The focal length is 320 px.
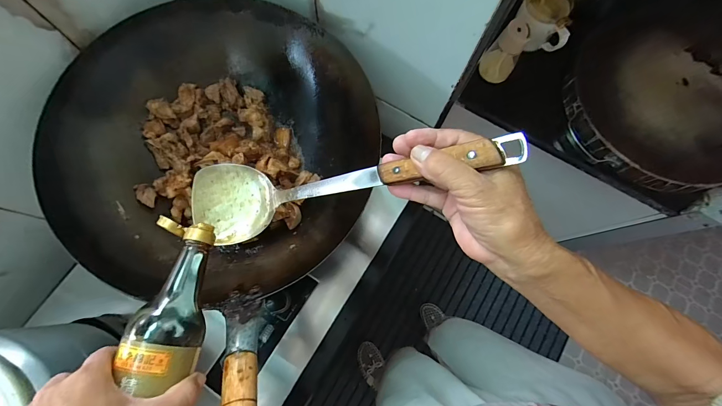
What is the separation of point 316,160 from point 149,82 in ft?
0.915

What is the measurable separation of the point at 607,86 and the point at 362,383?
1165mm

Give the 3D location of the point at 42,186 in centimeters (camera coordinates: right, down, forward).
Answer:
(-38.9, -2.0, 39.3)

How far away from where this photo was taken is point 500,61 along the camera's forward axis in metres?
0.607

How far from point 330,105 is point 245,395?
1.308 ft

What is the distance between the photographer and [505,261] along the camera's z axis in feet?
0.818

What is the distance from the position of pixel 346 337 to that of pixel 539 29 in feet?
3.630

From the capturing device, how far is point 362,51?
0.575m

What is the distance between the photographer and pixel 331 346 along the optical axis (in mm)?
1199

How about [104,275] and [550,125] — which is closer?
[104,275]

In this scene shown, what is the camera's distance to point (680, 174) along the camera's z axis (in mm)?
587

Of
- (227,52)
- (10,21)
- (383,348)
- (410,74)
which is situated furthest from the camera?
(383,348)

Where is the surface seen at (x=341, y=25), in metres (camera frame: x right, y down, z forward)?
(-0.031, -0.278, 0.503)

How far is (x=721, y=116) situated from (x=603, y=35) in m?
0.247

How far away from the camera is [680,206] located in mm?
599

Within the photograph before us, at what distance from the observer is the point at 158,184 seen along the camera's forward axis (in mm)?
485

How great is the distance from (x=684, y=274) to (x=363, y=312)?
131.6cm

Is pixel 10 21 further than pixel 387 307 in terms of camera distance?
No

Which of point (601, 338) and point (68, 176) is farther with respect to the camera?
point (68, 176)

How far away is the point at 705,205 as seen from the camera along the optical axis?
602 millimetres

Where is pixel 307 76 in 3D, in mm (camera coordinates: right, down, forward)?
(-69, -163, 411)

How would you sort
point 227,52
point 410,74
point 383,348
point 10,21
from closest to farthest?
point 10,21 → point 227,52 → point 410,74 → point 383,348

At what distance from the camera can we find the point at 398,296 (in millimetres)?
1257
